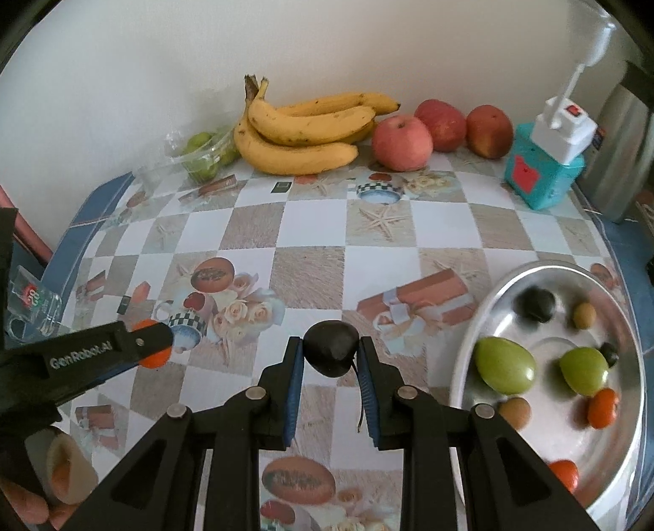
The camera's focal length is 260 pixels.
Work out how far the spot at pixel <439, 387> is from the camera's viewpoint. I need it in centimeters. 16
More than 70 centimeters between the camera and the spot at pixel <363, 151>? no
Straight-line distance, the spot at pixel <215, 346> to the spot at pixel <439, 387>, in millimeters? 183
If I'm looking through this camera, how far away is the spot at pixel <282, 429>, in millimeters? 62
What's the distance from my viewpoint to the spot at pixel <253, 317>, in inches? 8
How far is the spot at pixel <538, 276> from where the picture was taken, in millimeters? 164
